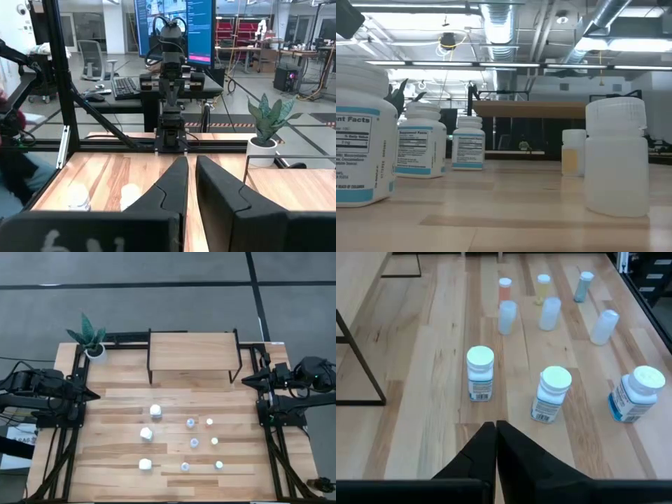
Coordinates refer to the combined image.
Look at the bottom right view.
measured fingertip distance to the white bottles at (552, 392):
233 millimeters
